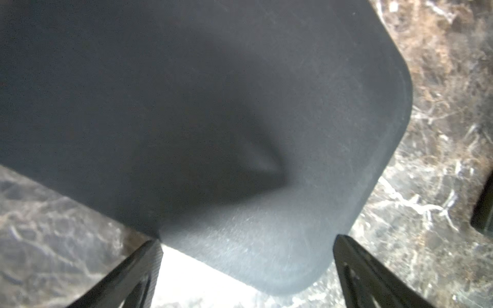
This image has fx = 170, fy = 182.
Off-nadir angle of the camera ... 20°
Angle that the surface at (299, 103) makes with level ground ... 0°
